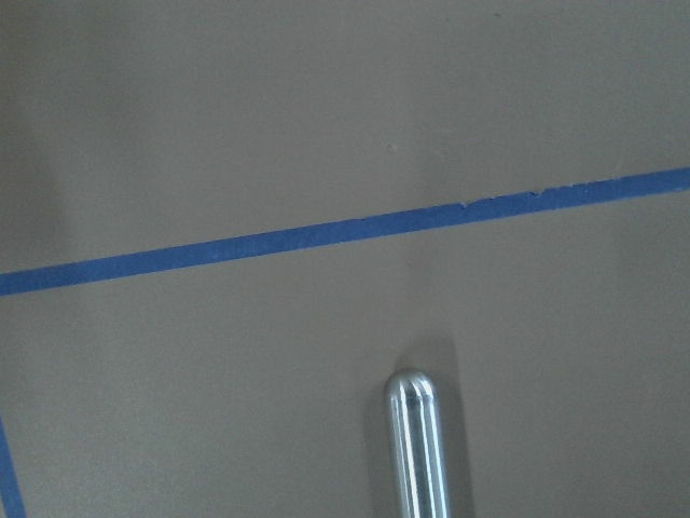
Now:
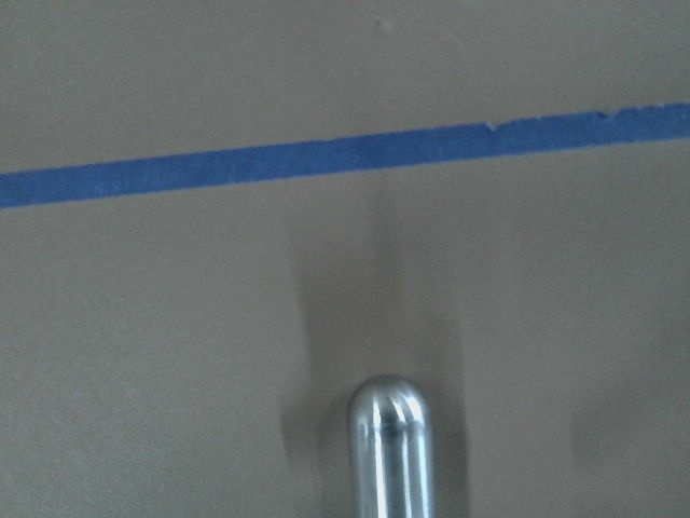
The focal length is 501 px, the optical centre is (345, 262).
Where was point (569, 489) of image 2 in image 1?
[534, 439]
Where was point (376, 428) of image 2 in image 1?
[403, 401]
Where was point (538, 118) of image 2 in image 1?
[493, 197]
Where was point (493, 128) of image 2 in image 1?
[465, 206]
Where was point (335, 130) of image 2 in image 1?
[366, 212]
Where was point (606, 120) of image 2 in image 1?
[536, 196]
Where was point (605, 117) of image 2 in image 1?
[535, 194]
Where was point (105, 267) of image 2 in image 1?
[220, 306]
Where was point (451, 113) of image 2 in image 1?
[438, 198]
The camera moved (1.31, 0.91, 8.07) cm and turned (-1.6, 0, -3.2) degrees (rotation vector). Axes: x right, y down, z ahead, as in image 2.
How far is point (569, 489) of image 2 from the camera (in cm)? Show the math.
In image 1: (534, 439)
Lens distortion: small
Without the rotation = (534, 439) rotated by (1.6, 0, 3.2) degrees = (522, 434)
Shift in y = 434 - 489 = -55 px
Pixels from centre = 434 - 262 = 172 px
Depth = (focal length × move down - pixels from centre × move ahead) / shift = (501 × 0.91 - 172 × 8.07) / (-55) = (455.91 - 1388.04) / (-55) = -932.13 / (-55) = 16.9 cm
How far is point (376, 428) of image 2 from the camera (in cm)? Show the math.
In image 1: (403, 401)
Lens distortion: small
Without the rotation = (403, 401) rotated by (1.6, 0, 3.2) degrees = (395, 389)
Shift in y = 389 - 428 = -39 px
Pixels from centre = 389 - 262 = 127 px
Depth = (focal length × move down - pixels from centre × move ahead) / shift = (501 × 0.91 - 127 × 8.07) / (-39) = (455.91 - 1024.89) / (-39) = -568.98 / (-39) = 14.6 cm
